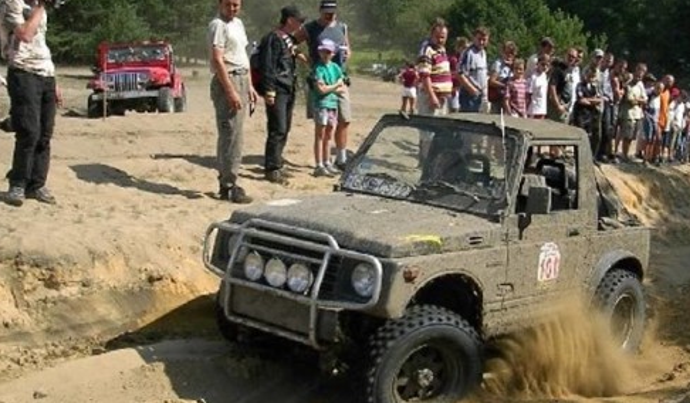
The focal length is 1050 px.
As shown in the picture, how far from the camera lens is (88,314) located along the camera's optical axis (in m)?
8.18

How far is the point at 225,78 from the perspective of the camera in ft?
32.8

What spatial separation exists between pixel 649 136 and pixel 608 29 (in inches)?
2433

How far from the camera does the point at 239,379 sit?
23.2 ft

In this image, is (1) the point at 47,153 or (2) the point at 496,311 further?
(1) the point at 47,153

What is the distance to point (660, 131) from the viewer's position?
18953 mm

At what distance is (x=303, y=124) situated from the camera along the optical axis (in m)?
16.3

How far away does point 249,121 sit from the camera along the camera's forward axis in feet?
51.9

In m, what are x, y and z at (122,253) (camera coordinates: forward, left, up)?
(8.65, 1.82, -0.42)

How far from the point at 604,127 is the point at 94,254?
983cm

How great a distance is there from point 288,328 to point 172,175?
5245 mm

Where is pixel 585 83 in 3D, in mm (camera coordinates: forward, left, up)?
(15479, -3580, 1765)

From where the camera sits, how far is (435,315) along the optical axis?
21.1 feet

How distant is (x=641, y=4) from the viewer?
74517 millimetres

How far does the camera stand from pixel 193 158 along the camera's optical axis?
491 inches

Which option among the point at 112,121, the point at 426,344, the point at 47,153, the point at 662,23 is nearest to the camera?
the point at 426,344

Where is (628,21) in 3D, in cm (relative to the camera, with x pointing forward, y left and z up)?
(7542, -2056, 1304)

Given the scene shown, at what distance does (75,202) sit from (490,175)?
431 cm

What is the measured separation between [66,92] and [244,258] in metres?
28.1

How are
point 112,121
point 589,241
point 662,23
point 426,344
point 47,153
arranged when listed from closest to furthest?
point 426,344 < point 589,241 < point 47,153 < point 112,121 < point 662,23

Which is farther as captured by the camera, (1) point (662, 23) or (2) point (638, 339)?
(1) point (662, 23)

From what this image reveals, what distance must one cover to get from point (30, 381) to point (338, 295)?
208 cm
